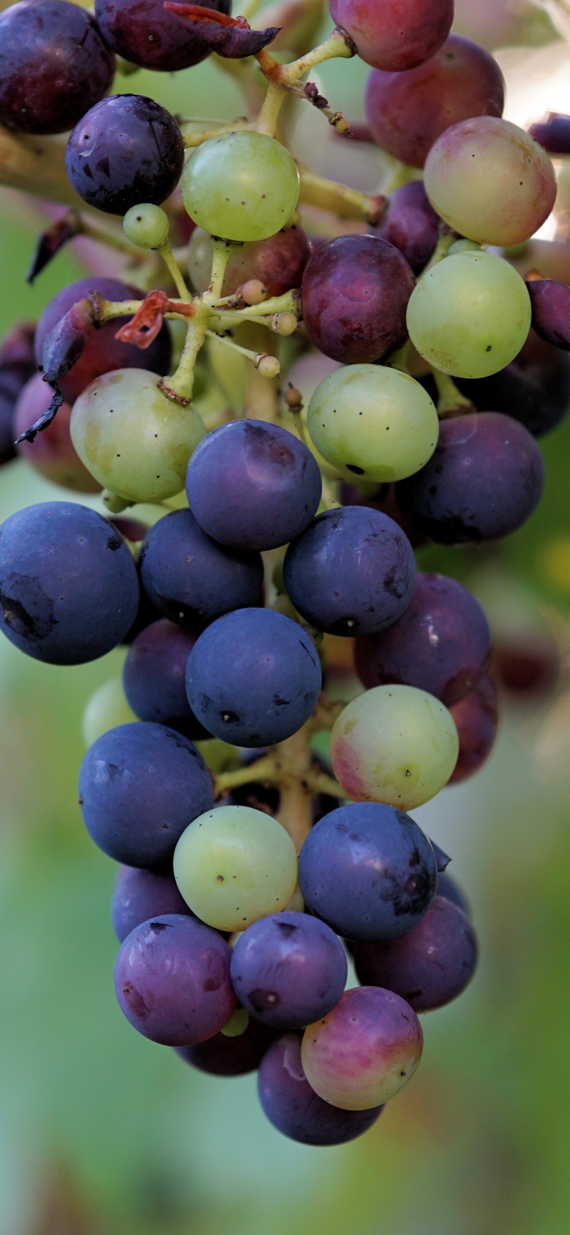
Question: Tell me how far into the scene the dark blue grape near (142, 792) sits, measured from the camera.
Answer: About 0.117 m.

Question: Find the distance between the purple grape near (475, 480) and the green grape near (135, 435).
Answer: About 0.035 m.

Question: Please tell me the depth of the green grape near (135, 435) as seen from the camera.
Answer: About 0.122 m.

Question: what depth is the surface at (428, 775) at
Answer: About 0.124 m.

